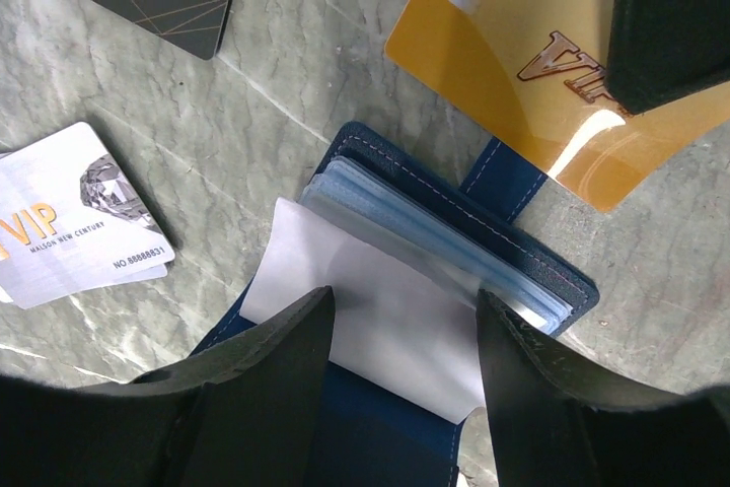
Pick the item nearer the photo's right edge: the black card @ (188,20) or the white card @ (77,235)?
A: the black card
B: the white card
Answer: A
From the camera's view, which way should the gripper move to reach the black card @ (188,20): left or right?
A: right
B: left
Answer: B
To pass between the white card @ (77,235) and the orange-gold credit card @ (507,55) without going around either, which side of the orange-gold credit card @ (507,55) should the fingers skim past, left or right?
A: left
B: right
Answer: A
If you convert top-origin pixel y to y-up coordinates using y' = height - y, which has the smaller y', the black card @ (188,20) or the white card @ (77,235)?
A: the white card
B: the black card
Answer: A
